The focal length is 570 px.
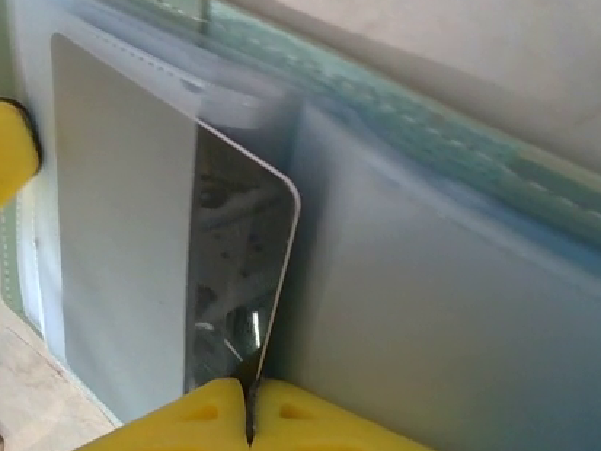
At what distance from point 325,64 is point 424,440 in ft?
0.18

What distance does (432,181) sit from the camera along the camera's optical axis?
0.228 ft

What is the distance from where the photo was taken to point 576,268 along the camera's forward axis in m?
0.07

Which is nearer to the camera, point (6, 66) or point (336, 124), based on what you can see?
point (336, 124)

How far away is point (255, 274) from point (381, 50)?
0.04 m

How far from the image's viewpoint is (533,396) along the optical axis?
0.242 feet

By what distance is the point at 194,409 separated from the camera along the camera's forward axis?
0.262 feet

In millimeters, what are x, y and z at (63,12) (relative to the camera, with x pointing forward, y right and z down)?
(93, -41, -37)

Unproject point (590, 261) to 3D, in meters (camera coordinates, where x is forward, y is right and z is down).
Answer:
(0.064, 0.030, 0.004)

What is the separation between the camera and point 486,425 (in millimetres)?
79

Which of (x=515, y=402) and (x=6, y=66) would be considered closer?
(x=515, y=402)

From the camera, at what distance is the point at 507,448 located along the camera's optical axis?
0.259ft

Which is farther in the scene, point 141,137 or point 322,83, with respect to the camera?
point 141,137

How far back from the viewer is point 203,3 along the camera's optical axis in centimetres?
7.7

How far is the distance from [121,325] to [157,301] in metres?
0.02

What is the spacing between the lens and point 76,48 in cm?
9.4

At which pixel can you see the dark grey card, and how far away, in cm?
(240, 269), 9.1 cm

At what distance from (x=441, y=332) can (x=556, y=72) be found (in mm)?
35
